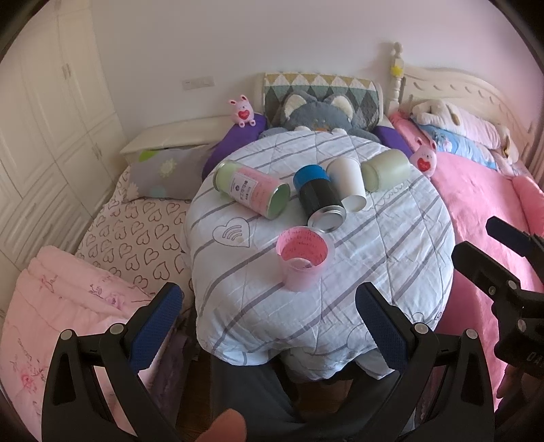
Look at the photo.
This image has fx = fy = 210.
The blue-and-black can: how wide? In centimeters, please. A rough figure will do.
6
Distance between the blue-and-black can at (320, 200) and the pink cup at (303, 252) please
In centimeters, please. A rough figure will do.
8
